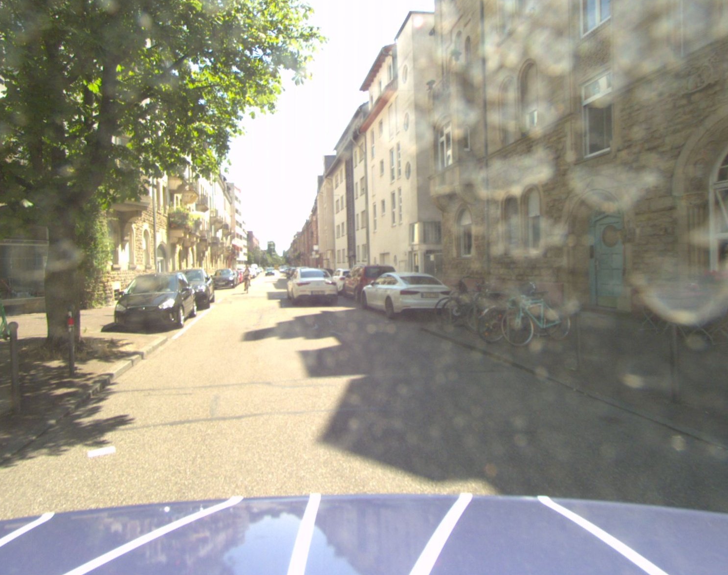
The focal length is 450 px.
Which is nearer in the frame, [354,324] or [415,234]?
[354,324]

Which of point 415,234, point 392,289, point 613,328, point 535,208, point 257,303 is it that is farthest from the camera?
point 415,234

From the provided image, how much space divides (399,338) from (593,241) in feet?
20.1

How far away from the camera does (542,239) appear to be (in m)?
14.1

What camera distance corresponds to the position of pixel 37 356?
24.0ft

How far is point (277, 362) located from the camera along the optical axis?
7.93m

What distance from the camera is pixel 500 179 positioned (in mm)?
16129

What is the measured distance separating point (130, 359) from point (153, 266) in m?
19.1

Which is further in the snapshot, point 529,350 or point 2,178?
point 529,350

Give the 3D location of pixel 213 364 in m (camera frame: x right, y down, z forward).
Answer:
(-2.75, 1.38, 7.79)

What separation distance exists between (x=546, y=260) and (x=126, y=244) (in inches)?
701

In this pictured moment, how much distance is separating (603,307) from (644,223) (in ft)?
9.04

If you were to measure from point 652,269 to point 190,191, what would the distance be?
33.7m

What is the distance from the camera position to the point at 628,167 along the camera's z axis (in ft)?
35.3

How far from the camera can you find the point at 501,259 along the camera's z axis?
1630 cm

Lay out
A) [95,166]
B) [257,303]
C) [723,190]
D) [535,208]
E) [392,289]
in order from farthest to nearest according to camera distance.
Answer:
[257,303]
[535,208]
[392,289]
[723,190]
[95,166]

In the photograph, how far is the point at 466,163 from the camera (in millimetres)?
17501

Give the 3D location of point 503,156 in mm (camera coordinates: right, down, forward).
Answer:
(4704, -4534, 15863)

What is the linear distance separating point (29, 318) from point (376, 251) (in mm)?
23237

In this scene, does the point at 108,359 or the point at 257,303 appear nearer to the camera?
the point at 108,359

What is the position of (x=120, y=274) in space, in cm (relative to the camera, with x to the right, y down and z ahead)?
(-1127, -62, 1934)

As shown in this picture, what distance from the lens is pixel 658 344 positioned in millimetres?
8682

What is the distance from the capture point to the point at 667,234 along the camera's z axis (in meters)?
9.92
